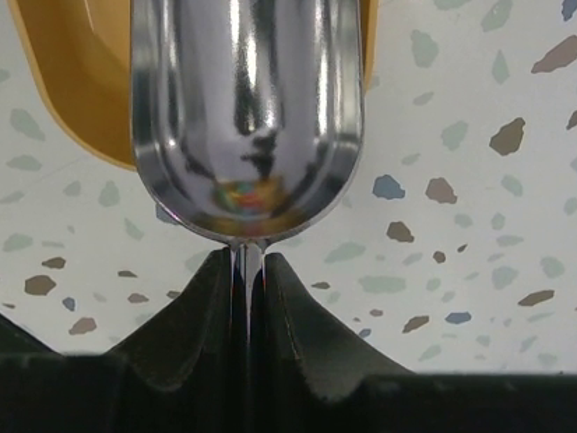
i need the depth for the empty metal scoop at (246,59)
(Unit: millimeters)
=> In camera coordinates, the empty metal scoop at (246,59) has a depth of 129 mm.
Which is the closer of the two, the spot at (566,136) or the spot at (90,319)?
=> Comparing the spot at (566,136) and the spot at (90,319), the smaller distance from the camera belongs to the spot at (566,136).
What depth would a depth sensor at the camera report for the spot at (432,213) in millimeters?
=> The estimated depth of the spot at (432,213) from the camera is 275 mm.
